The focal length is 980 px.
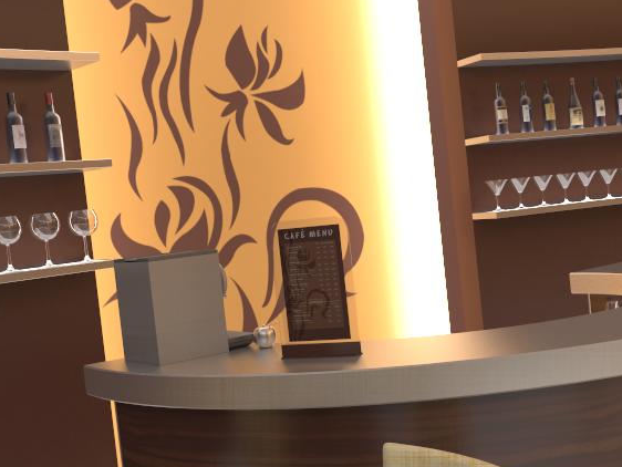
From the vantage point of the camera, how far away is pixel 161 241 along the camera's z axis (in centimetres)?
542

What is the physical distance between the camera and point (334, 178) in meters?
5.98

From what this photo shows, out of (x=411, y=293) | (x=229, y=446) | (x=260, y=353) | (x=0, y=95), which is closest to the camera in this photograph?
(x=229, y=446)

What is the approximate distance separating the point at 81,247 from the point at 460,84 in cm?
235

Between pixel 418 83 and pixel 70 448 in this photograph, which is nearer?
pixel 70 448

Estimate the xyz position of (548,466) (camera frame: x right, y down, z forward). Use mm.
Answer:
(653, 642, 2653)

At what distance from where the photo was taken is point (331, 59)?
599cm

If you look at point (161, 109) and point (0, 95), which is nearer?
point (0, 95)

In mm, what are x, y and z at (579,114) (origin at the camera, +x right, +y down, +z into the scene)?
(1561, -693, 5613)

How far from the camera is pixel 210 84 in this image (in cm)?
559

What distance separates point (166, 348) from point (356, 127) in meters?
3.19

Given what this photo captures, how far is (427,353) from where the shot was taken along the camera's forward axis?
277cm

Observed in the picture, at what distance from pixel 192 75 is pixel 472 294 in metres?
2.01

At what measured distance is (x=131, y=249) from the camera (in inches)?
210

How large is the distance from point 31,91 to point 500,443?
2.63m

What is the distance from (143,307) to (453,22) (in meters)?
3.04

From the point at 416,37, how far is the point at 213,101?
1.52 metres

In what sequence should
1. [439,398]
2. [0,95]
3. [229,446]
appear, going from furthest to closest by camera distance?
1. [0,95]
2. [229,446]
3. [439,398]

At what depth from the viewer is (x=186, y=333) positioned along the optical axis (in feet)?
10.4

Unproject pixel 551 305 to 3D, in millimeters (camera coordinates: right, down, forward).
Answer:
(1429, 431, 5731)

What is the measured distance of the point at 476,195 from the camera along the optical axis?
5.56 metres

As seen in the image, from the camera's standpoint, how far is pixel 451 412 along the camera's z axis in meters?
2.65

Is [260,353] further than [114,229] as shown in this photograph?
No
